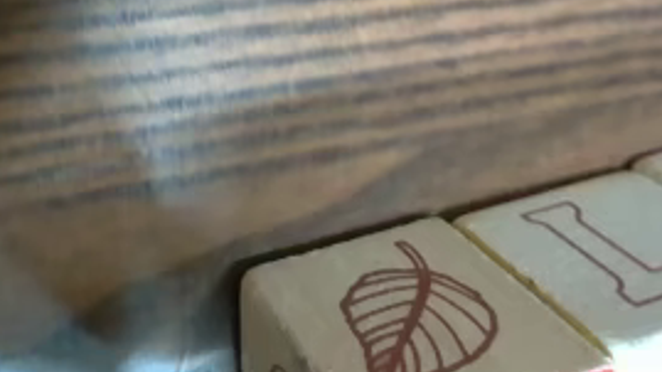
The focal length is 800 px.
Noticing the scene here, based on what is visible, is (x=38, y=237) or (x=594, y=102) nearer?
(x=38, y=237)

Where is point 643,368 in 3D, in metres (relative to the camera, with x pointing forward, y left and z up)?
(0.093, -0.033, -0.020)

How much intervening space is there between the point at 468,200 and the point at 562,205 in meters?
0.013

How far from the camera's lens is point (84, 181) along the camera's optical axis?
0.084m

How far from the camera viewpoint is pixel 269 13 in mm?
85

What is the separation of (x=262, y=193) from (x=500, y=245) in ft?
0.104

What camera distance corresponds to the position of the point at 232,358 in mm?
107

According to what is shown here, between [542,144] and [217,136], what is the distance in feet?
0.154

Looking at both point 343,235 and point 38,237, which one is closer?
point 38,237

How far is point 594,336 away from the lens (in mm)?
94

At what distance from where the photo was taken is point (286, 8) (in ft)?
0.281

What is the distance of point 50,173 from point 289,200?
3.0 cm

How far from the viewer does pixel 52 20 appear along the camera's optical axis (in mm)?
74

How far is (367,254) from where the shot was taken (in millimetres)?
102

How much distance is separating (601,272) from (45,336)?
0.222ft

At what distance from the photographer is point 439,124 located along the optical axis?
0.103 m

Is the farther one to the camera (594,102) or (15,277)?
(594,102)

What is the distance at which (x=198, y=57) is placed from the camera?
8.4 cm

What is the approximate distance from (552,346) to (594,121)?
3.7 cm

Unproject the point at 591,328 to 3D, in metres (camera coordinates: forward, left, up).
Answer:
(0.095, -0.028, -0.016)

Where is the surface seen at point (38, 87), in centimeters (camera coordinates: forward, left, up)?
(7.7, 2.9, 1.0)
